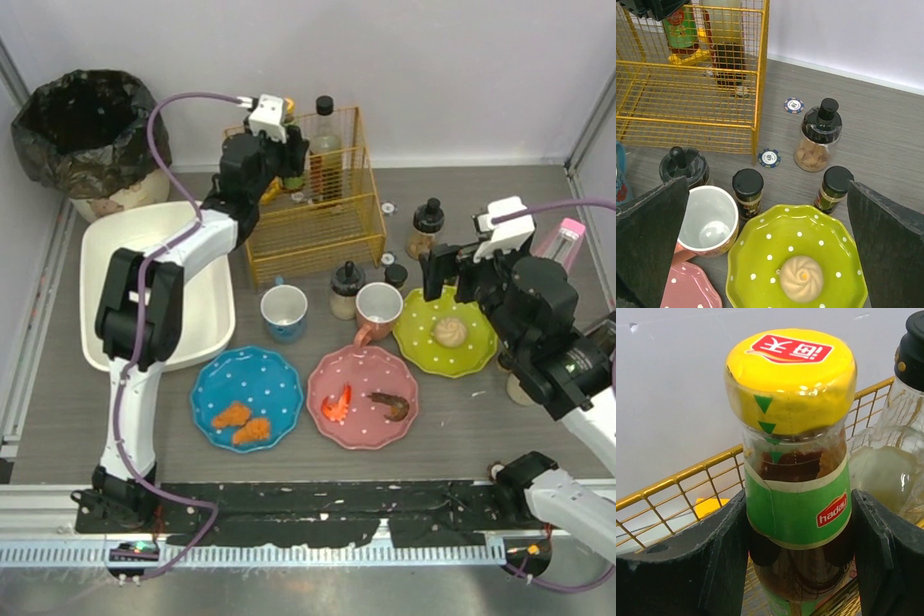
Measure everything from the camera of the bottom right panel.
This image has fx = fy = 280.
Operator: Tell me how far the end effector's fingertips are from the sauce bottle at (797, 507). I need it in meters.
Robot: Approximately 0.057 m.
